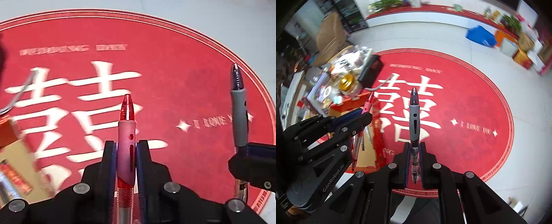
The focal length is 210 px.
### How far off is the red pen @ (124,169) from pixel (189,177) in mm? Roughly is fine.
318 mm or so.

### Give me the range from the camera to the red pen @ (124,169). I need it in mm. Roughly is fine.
Around 112 mm.

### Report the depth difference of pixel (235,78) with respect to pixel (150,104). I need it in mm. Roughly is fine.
Depth difference is -316 mm.

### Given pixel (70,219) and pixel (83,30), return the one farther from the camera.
It would be pixel (83,30).

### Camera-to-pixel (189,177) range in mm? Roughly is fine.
Close to 394 mm.

